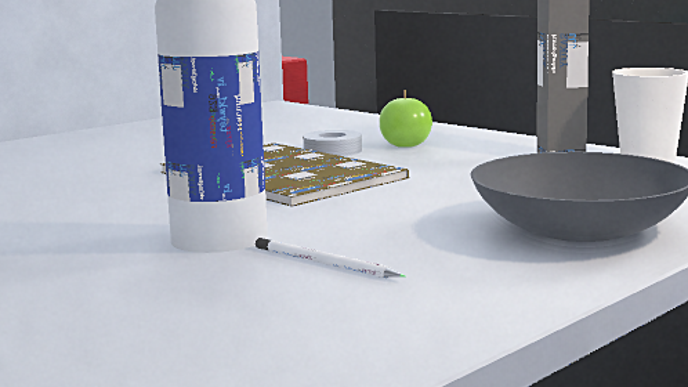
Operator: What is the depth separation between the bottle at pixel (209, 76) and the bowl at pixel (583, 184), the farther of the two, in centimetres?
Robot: Estimated 12.0 cm.
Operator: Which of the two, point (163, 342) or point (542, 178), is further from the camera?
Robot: Point (542, 178) sits farther back.
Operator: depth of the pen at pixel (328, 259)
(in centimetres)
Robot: It's roughly 74.6 cm from the lens.
